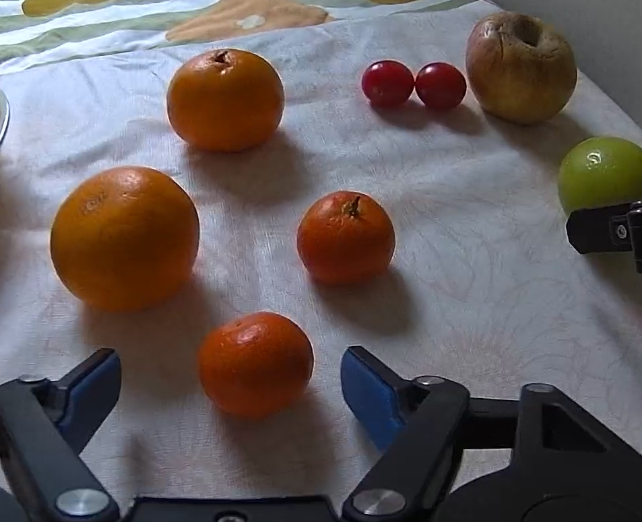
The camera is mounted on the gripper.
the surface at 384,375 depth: 0.123 metres
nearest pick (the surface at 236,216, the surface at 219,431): the surface at 219,431
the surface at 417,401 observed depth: 0.108 metres
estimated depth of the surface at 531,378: 0.177 metres
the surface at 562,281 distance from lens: 0.210 metres
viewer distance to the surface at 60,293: 0.186 metres
